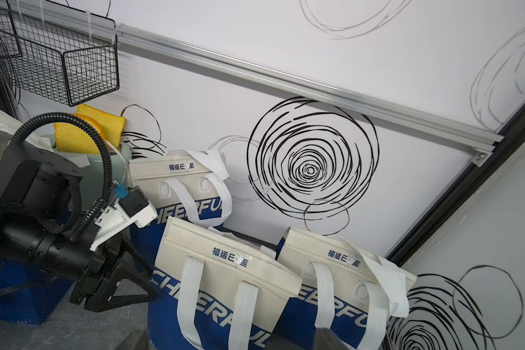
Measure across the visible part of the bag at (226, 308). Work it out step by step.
Real size ≈ 18.0 cm
Endpoints: (154, 269), (270, 333)
Apparent size = √((270 - 154)² + (333 - 269)²) = 132 px
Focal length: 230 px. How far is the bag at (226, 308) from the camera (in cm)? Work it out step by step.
Distance from the camera = focal length × real size / apparent size = 230 × 18.0 / 132 = 31.4 cm
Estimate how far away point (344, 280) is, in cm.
37.6
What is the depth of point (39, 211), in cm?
25.7
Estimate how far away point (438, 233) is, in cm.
56.2
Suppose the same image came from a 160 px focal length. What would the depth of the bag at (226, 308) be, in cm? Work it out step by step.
Distance from the camera = focal length × real size / apparent size = 160 × 18.0 / 132 = 21.8 cm
